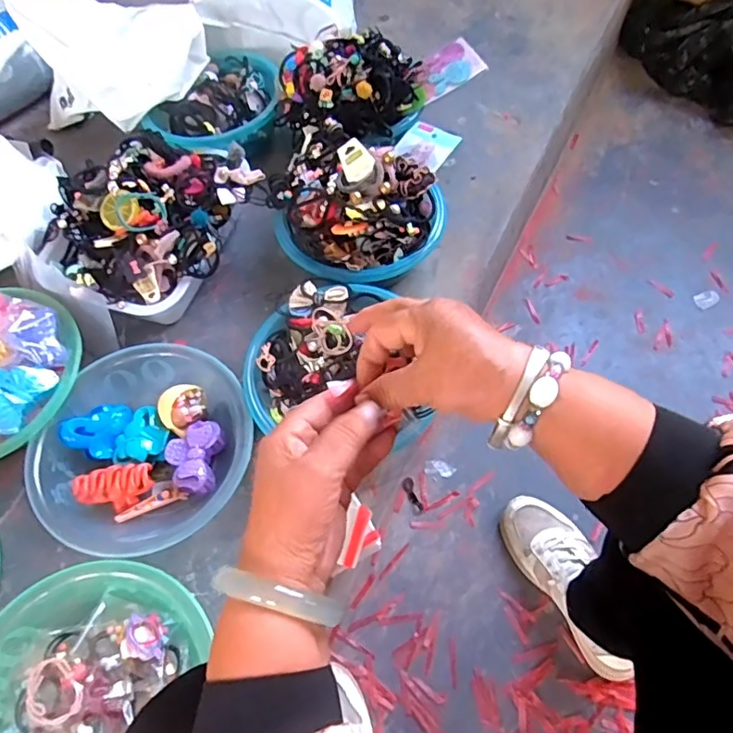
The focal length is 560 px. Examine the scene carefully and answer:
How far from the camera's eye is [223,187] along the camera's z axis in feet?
2.423

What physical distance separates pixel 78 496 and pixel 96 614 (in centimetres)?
12.5

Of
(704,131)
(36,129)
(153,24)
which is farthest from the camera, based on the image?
(704,131)

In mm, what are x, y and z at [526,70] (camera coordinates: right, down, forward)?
(297, -550, 1034)

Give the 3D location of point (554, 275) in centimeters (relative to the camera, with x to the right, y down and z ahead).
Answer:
(35.0, -16.9, 103.2)

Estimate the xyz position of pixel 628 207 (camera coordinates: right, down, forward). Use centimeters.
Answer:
(51.9, -31.4, 110.0)

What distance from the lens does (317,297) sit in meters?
0.670

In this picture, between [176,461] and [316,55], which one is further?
[316,55]

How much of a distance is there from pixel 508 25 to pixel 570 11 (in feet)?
0.482

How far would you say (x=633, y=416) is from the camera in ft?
0.954

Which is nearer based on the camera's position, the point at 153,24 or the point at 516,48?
the point at 153,24

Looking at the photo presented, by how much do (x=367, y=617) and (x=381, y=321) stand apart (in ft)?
1.785

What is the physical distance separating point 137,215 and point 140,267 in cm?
7.2

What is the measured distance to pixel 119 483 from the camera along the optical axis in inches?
24.18

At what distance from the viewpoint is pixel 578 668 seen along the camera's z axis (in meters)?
0.711

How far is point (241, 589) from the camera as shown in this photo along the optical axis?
11.81 inches

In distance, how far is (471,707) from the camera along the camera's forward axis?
2.285 feet

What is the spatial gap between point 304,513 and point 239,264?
58.9 cm

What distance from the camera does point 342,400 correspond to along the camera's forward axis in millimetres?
360

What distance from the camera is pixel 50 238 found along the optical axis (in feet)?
2.454

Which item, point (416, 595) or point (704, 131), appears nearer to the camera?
point (416, 595)

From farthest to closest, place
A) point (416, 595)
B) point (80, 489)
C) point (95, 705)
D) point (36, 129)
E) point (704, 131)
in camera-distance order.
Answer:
point (704, 131)
point (36, 129)
point (416, 595)
point (80, 489)
point (95, 705)

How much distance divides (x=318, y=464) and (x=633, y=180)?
110.3 cm
